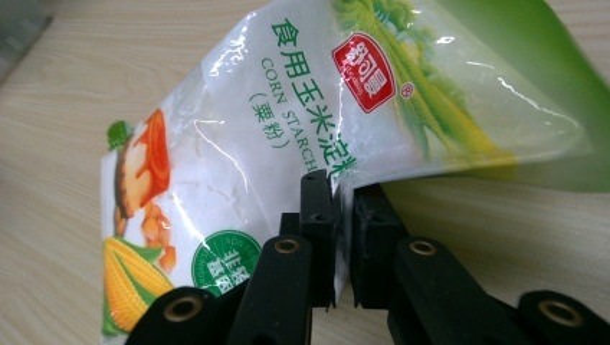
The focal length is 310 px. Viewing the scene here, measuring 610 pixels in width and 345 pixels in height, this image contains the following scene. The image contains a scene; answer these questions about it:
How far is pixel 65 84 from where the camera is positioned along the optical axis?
29.0 cm

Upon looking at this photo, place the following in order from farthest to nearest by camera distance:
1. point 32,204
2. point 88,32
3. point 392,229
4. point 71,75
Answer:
point 88,32 → point 71,75 → point 32,204 → point 392,229

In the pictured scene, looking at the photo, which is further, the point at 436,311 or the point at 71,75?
the point at 71,75

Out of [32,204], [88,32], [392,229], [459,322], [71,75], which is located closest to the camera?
[459,322]

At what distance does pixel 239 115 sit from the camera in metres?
0.093

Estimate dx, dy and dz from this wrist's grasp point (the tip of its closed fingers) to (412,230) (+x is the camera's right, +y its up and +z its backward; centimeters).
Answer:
(3.5, -1.7, -1.6)

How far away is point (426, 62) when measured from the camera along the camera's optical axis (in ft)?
0.332

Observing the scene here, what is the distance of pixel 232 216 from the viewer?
8.1 cm

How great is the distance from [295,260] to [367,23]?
85 mm

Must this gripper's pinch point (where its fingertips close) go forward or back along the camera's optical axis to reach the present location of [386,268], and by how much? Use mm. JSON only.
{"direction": "back", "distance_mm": 38}

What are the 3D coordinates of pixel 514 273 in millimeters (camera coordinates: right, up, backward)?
(74, -36, -110)

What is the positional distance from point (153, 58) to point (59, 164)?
110 millimetres

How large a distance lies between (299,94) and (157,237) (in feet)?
0.212

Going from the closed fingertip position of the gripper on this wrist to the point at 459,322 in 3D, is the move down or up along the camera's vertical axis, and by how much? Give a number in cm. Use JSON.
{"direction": "down", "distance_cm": 1.7}

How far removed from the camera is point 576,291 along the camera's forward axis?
0.335 feet

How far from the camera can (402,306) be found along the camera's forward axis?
0.068 meters

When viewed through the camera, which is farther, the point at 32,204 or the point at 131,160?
the point at 32,204

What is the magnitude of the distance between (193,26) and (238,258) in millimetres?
228

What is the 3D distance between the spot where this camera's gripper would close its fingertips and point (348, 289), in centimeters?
4.4

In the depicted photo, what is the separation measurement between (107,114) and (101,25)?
135mm

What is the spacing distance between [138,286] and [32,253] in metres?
0.169

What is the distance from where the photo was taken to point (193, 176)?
3.36 inches

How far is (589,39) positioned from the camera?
13.3cm

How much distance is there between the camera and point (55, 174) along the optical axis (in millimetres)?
235

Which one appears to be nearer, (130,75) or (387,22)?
(387,22)

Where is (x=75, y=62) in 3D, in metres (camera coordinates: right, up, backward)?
(-0.222, 0.107, -0.301)

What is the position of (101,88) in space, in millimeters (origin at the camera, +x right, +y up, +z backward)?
(-172, 71, -263)
